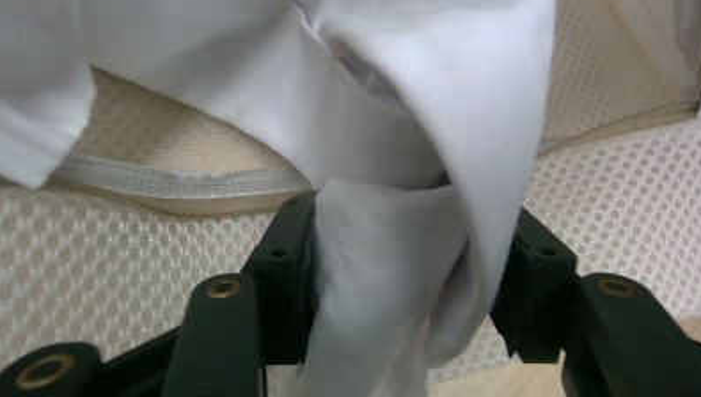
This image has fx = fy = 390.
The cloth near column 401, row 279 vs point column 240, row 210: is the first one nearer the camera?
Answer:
Yes
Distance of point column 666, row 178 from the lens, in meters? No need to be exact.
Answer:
Approximately 0.12 meters
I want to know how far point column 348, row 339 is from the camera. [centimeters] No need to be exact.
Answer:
Approximately 7 centimeters
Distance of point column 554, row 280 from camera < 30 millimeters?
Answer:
No
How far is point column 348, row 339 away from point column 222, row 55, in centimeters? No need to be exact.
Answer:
Approximately 8 centimeters
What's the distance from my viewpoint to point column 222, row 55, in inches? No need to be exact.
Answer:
Approximately 4 inches
